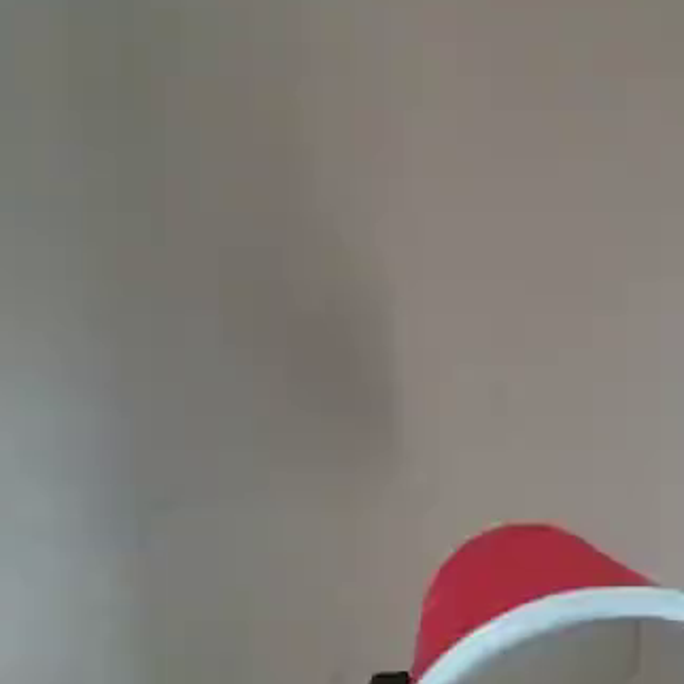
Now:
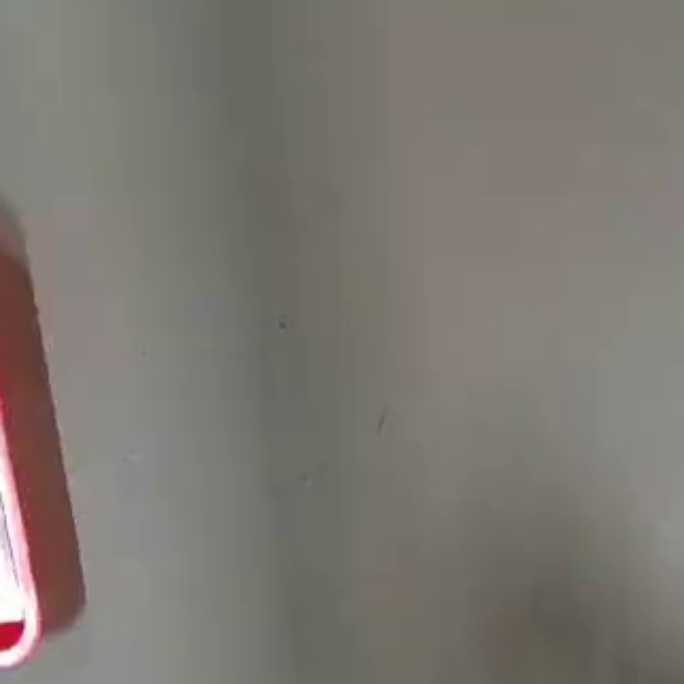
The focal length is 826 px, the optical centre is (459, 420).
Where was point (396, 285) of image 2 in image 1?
[404, 419]
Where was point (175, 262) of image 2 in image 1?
[15, 363]
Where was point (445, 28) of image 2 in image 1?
out of view
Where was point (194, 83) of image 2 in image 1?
[37, 39]
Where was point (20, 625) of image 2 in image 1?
out of view
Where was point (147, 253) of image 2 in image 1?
out of view
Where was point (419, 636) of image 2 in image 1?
out of view
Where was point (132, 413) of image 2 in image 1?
out of view
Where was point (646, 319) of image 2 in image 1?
out of view
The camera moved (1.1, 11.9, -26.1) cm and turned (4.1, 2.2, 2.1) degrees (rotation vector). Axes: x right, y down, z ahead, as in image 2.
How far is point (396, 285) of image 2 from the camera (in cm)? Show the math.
Match in image 1: (404, 419)
Lens distortion: small
Corrected for the turn = (404, 419) rotated by (-4.1, -2.2, -2.1) degrees = (373, 481)
Disparity in y = 481 - 285 = 196 px
Pixels from centre = 481 - 420 = 61 px
Depth = (focal length * move down - pixels from centre * move ahead) / disparity = (826 * 11.9 - 61 * (-26.1)) / 196 = (9829.4 - (-1592.1)) / 196 = 11421.5 / 196 = 58.3 cm
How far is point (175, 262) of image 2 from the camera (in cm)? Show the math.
Match in image 1: (15, 363)
Lens distortion: small
Corrected for the turn = (15, 363) rotated by (-4.1, -2.2, -2.1) degrees = (-27, 439)
Disparity in x = -27 - 175 = -202 px
Pixels from centre = -27 - 459 = -486 px
Depth = (focal length * move right - pixels from centre * move ahead) / disparity = (826 * 1.1 - (-486) * (-26.1)) / (-202) = (908.6 - 12684.6) / (-202) = -11776 / (-202) = 58.3 cm
